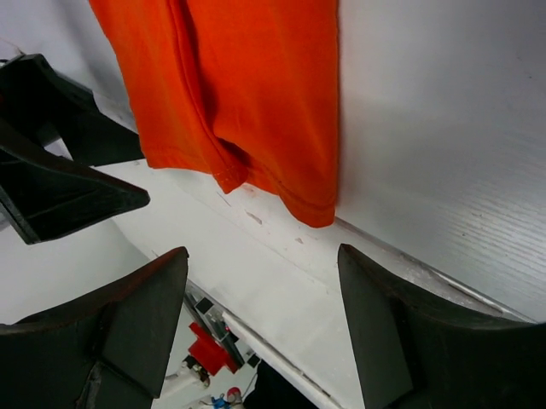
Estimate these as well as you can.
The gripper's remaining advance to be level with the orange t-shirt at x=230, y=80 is 8.6 centimetres.
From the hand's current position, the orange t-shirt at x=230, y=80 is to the left.
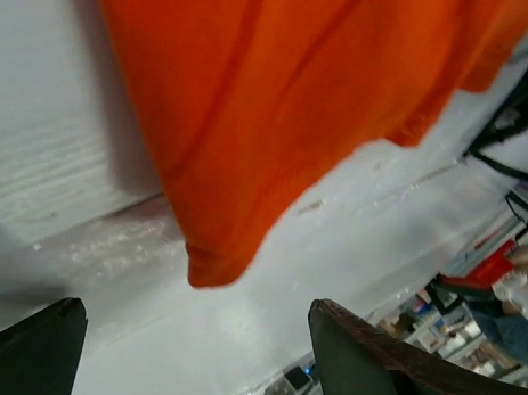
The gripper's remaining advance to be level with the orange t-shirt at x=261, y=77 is 1.9 centimetres.
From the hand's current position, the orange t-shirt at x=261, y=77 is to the right.
